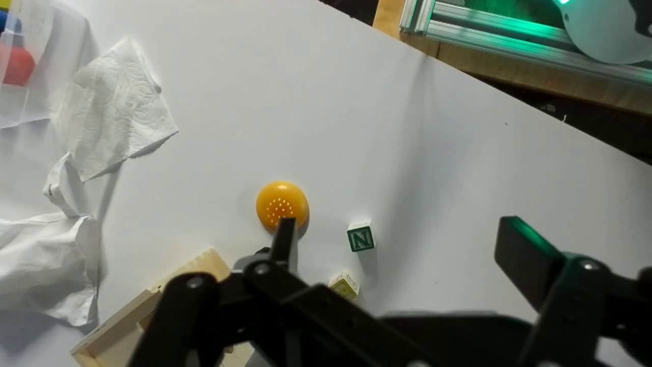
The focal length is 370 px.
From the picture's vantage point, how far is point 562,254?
0.413 ft

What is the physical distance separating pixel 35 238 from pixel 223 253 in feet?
0.949

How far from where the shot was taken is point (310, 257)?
51.4 cm

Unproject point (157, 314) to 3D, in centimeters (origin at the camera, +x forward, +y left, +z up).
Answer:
(9.4, 4.3, -3.3)

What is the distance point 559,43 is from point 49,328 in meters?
0.873

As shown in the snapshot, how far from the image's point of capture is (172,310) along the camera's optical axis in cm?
9.6

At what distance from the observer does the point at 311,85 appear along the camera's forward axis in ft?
1.565

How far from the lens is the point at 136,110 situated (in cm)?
53.1

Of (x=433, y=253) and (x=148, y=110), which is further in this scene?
(x=148, y=110)

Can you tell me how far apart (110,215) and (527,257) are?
1.960 feet

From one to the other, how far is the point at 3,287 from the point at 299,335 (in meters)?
0.684

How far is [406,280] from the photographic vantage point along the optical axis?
0.493 metres

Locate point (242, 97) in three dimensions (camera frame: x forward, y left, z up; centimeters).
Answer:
(49.9, 11.6, 11.8)

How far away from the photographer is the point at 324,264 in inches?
20.18

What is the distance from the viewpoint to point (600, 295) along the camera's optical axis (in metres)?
0.094

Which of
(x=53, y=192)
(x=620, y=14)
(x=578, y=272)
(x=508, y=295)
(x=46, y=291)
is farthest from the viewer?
(x=46, y=291)

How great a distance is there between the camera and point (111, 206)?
570 mm

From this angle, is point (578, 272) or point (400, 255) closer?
point (578, 272)

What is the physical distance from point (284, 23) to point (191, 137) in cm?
20.0

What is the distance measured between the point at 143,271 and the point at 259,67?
1.177ft

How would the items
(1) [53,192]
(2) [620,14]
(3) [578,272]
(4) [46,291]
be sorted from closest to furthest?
1. (3) [578,272]
2. (2) [620,14]
3. (1) [53,192]
4. (4) [46,291]

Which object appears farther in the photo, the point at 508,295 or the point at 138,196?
the point at 138,196

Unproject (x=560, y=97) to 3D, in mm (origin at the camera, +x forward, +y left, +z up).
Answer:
(449, -278, 107)
